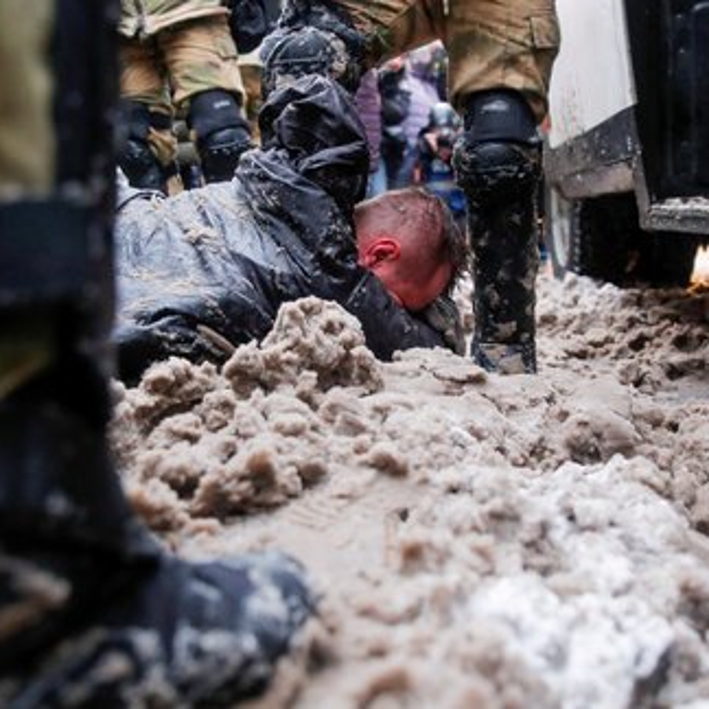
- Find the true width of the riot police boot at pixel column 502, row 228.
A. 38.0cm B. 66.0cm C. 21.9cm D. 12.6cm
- D. 12.6cm
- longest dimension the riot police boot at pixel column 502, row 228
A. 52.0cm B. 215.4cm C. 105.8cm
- A. 52.0cm
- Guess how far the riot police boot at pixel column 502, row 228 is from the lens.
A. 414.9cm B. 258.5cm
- B. 258.5cm
